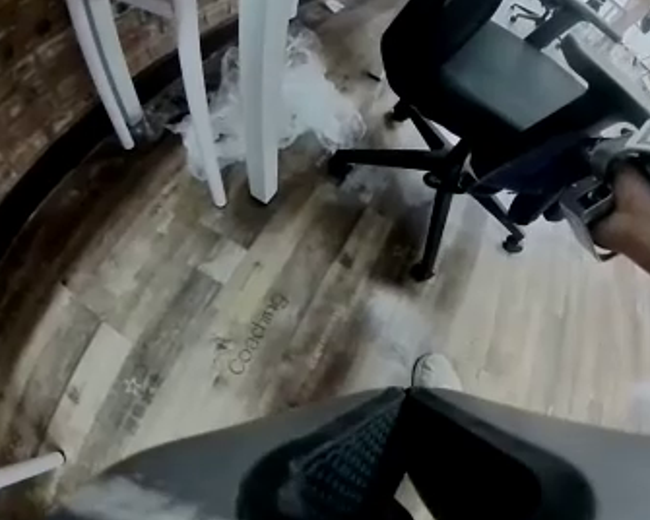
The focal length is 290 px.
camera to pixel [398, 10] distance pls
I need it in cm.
Roughly 132.4 cm.
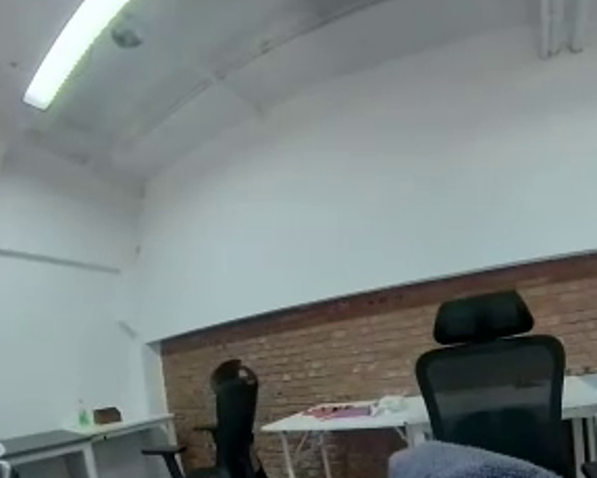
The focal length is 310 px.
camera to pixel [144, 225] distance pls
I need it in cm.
Roughly 350.2 cm.
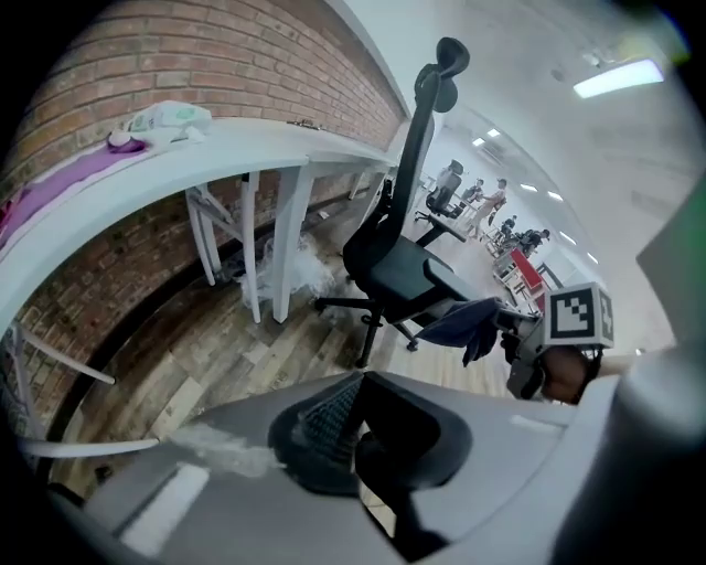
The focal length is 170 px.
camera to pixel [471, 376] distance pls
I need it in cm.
Roughly 104.9 cm.
